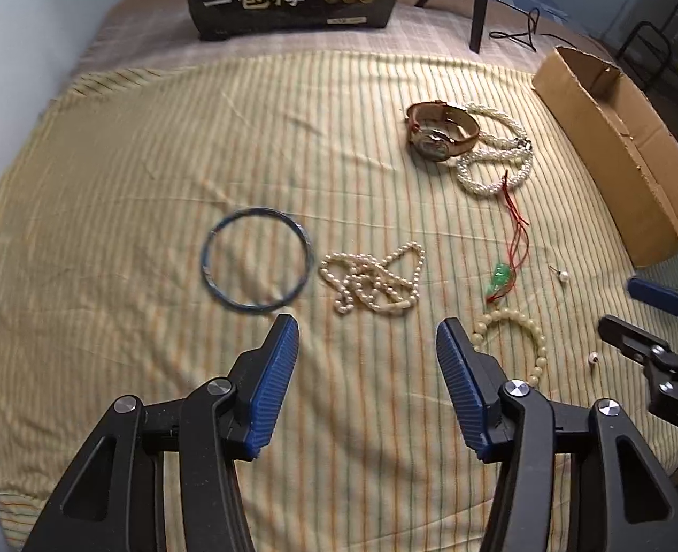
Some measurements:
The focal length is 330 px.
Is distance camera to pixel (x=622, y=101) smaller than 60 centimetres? Yes.
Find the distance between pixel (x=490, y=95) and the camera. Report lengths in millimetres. I'd estimate 279 millimetres.
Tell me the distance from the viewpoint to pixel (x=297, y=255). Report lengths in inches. That's 8.1 inches.
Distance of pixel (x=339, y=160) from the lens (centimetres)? About 23.3 centimetres.
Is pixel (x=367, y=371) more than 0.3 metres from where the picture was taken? No.
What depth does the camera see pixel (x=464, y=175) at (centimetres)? About 23.1 centimetres.
